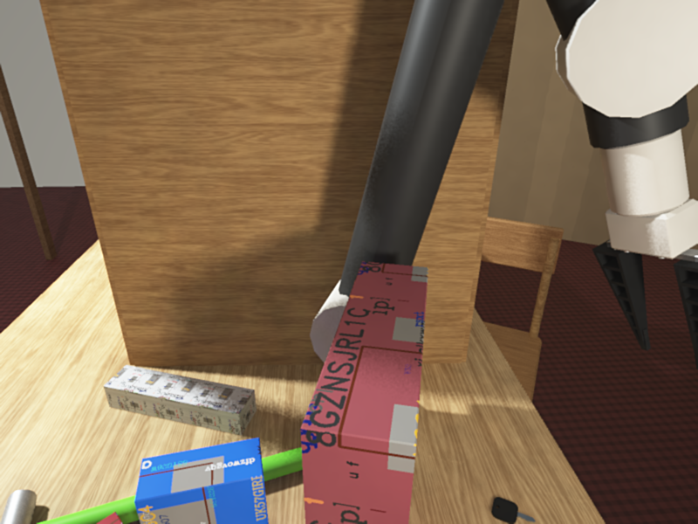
[INFO] shallower of the box located at (x=181, y=399) and the key located at (x=508, y=511): The key.
[INFO] distance to the point at (x=112, y=322) minus distance to the point at (x=208, y=334): 5.2in.
[INFO] the box located at (x=181, y=399) / the key located at (x=508, y=511) distance: 16.4in.
